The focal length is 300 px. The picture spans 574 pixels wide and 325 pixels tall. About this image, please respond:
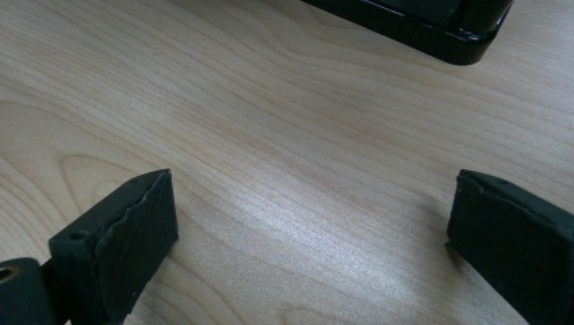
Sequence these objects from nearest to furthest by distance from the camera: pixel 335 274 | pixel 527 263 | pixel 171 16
pixel 527 263
pixel 335 274
pixel 171 16

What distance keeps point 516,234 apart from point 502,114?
75mm

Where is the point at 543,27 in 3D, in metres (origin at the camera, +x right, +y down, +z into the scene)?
(0.125, -0.065, 0.142)

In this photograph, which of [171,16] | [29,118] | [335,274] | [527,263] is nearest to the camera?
[527,263]

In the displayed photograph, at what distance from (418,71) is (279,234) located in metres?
0.094

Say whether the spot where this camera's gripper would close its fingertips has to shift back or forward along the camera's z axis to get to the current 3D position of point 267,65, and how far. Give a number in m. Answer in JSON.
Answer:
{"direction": "forward", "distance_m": 0.020}

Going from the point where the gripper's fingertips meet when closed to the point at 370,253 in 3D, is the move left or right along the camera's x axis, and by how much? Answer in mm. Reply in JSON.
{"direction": "right", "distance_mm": 18}

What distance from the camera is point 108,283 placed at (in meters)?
0.057

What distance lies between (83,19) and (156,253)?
13.9 cm

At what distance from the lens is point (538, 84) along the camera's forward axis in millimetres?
126

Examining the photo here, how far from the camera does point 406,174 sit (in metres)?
0.107

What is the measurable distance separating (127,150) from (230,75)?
0.053 m

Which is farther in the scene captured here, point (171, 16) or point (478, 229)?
point (171, 16)

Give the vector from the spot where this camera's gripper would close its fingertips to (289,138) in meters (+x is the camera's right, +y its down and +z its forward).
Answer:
(-0.008, -0.016, 0.002)

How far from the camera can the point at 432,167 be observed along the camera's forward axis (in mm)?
108

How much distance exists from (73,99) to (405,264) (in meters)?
0.145

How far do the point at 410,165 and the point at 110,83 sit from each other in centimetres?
13.0

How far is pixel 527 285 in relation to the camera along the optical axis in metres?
0.063

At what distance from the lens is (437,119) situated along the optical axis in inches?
4.64

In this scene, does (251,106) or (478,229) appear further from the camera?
(251,106)

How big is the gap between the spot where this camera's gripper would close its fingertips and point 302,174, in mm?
6

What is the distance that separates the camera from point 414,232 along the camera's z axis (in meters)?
0.097

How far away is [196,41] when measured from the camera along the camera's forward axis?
140mm

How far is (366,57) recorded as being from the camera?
13.4cm

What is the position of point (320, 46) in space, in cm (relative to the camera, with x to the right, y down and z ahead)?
(1.6, -5.4, 13.7)

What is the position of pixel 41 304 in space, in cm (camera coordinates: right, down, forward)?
(-4.1, 2.4, 4.9)

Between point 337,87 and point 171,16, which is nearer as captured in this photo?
point 337,87
